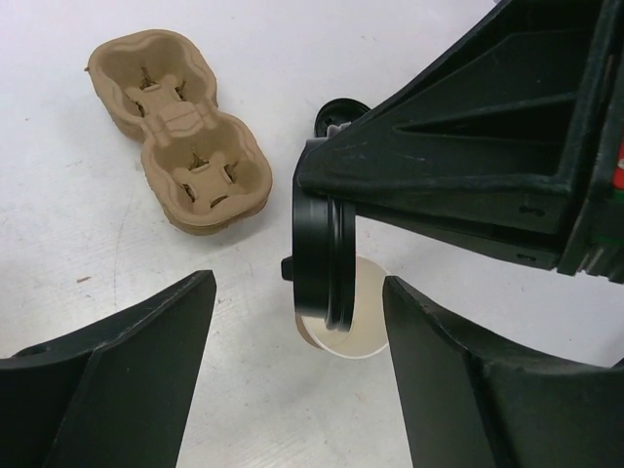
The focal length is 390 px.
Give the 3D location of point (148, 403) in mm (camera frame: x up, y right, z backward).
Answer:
(-40, -39, -93)

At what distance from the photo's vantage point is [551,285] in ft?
1.57

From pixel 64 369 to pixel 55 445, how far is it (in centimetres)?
1.4

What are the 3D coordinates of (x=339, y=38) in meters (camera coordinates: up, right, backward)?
(0.278, 0.042, -0.531)

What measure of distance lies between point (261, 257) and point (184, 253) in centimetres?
7.8

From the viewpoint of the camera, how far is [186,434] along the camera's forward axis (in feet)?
1.11

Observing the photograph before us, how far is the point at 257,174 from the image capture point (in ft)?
1.19

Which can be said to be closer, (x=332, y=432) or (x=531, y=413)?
(x=531, y=413)

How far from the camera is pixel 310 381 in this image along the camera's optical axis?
37.7cm

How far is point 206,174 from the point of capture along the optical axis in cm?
38.8

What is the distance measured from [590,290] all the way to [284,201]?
41.1 centimetres

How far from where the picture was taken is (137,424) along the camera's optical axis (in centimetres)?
8.7

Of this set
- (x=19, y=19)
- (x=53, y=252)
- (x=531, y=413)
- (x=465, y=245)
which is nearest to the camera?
(x=531, y=413)

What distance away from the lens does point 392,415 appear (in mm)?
384

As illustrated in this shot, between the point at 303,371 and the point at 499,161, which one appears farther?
the point at 303,371

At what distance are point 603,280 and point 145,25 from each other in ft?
2.19

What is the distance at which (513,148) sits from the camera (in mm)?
100
